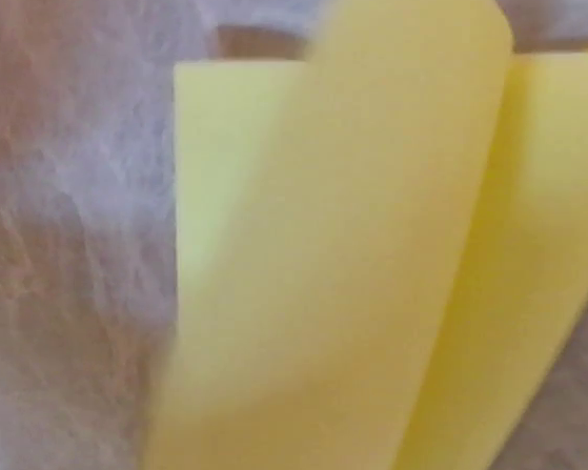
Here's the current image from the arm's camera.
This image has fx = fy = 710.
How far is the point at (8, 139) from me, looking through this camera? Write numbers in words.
sixteen centimetres
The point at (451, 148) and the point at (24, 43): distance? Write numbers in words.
eleven centimetres
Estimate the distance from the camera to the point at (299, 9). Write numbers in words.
twelve centimetres
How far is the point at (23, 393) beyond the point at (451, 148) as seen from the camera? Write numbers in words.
six centimetres
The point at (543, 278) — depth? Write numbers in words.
ten centimetres
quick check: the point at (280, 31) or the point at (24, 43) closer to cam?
the point at (280, 31)
